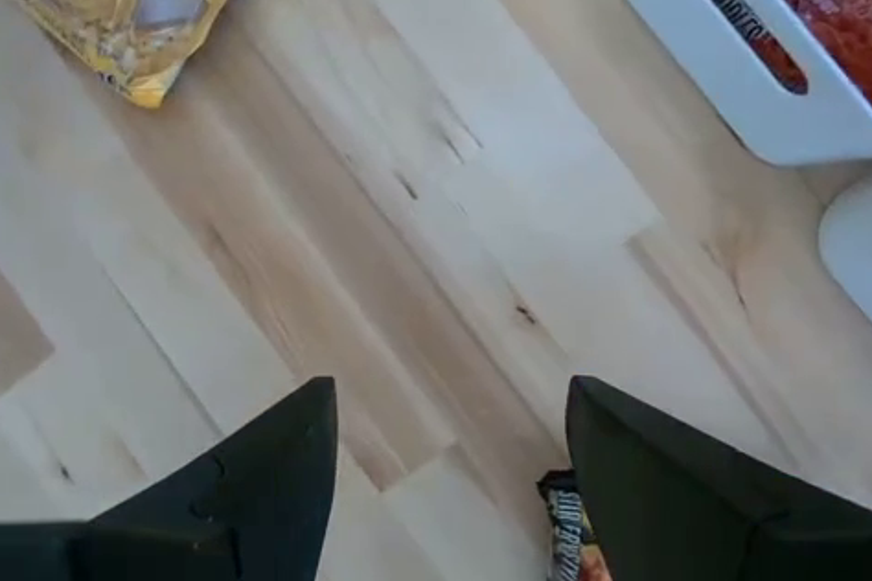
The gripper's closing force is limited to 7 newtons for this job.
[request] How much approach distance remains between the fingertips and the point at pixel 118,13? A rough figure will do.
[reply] 7 in
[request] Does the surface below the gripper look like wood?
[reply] Yes, it looks like wood.
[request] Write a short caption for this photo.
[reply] Dark gripper fingers hover over a light wooden surface with packets and a white container near the edges.
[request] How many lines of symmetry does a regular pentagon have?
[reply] A regular pentagon has five lines of symmetry.
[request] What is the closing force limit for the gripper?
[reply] The closing force limit is 7 newtons.
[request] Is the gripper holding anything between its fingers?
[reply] No, nothing is held.
